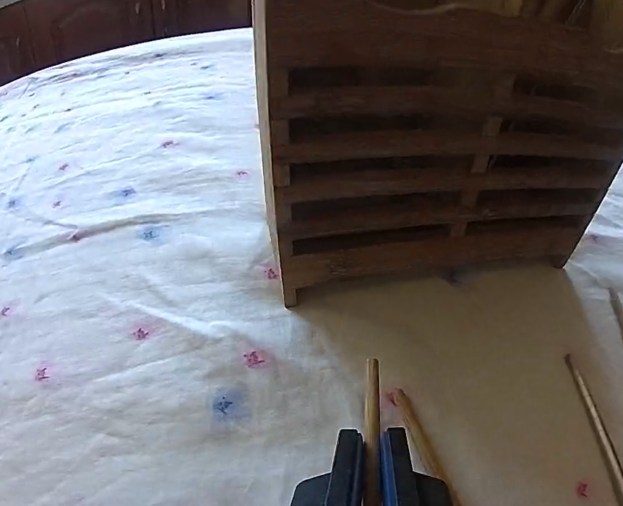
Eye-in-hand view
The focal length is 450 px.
Q: How far is the surface at (585, 154) from me, looking through this camera? Measure in centimetres.
A: 14.6 centimetres.
Q: How far is the surface at (160, 106) from me, looking through this camera? Measure in centimetres.
A: 30.2 centimetres.
Q: How far is the surface at (449, 37) from me, looking through this camera? Measure in centimetres.
A: 10.9 centimetres.
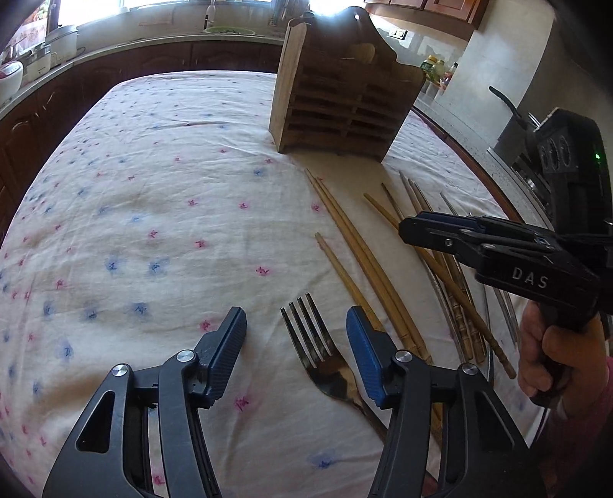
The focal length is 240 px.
Q: How far is the surface at (178, 106) from me, looking through this camera? Measure in centimetres.
A: 25.7 centimetres.
Q: How far is the surface at (279, 166) from me, looking through this camera? Measure in centimetres.
A: 21.1 centimetres.
Q: How far is the surface at (252, 219) from me, looking through this camera? Measure in centimetres.
A: 16.7 centimetres.
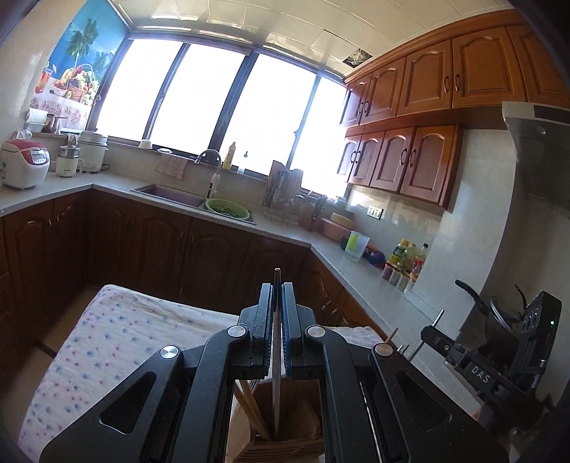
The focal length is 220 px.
Q: How far is the surface at (85, 251) from me, looking through this camera? Measure in centimetres.
A: 105.4 centimetres.
Q: How far is the surface at (368, 95) from me, looking through this camera? Measure in centimetres.
A: 129.2 centimetres.
Q: How far is the surface at (242, 218) from me, looking through this camera? Measure in centimetres.
A: 136.4 centimetres.
